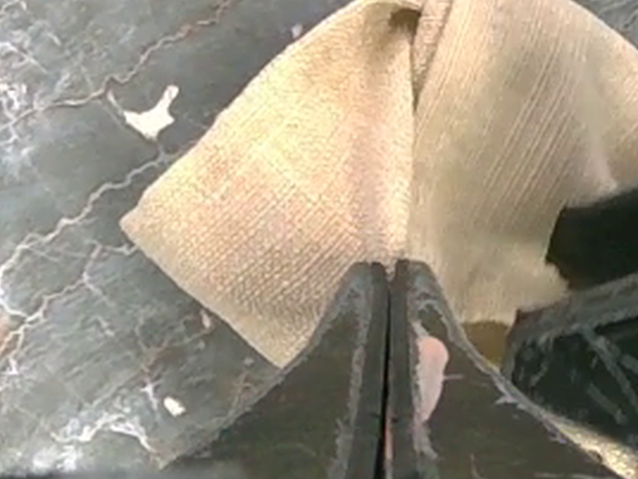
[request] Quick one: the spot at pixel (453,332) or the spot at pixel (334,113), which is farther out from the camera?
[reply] the spot at pixel (334,113)
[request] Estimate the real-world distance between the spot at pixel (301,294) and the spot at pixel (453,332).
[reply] 2.1 inches
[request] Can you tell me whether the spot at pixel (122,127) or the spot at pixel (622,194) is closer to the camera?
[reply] the spot at pixel (622,194)
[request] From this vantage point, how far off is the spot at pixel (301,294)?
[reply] 6.5 inches
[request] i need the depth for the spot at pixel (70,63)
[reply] 7.4 inches
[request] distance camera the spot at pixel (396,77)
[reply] 6.5 inches
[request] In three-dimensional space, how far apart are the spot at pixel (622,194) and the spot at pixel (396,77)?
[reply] 1.6 inches
